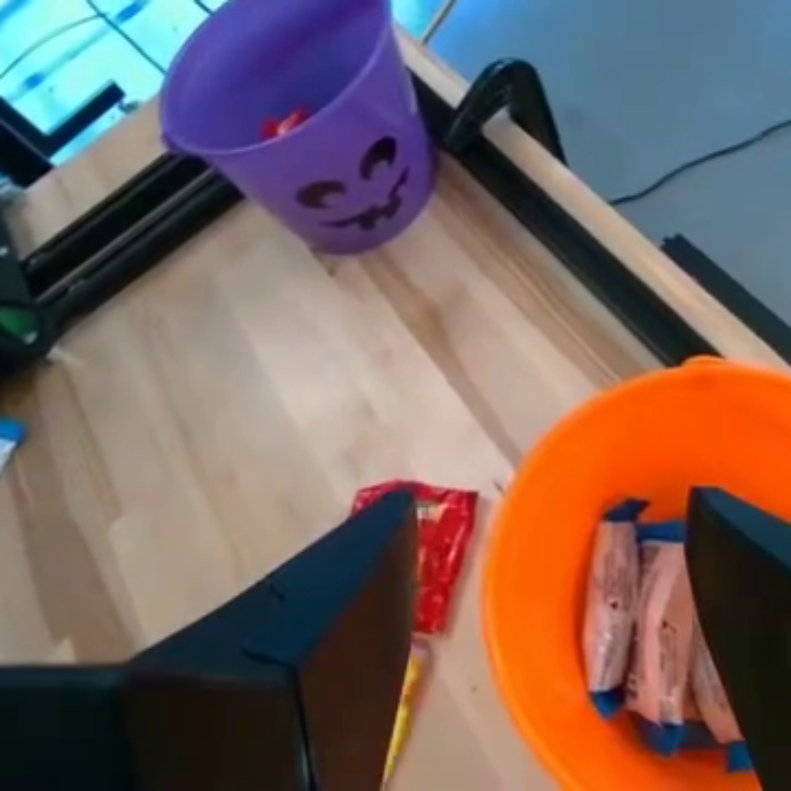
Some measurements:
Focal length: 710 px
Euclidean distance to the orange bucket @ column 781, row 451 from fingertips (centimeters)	19
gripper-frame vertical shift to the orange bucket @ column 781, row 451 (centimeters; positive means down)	6
